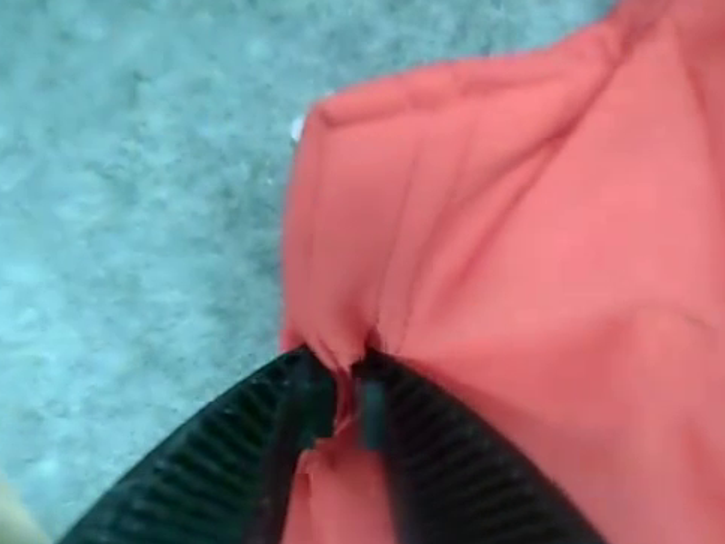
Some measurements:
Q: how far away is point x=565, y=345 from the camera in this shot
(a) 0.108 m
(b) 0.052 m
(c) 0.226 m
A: a
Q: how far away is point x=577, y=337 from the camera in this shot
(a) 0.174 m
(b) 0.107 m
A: b
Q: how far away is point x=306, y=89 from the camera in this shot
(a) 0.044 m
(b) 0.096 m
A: b
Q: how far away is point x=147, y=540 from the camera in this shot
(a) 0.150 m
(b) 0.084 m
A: b
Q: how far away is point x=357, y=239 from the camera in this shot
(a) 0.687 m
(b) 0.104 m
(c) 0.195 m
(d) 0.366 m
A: b
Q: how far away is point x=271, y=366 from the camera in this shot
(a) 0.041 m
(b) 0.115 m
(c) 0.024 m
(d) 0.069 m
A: b
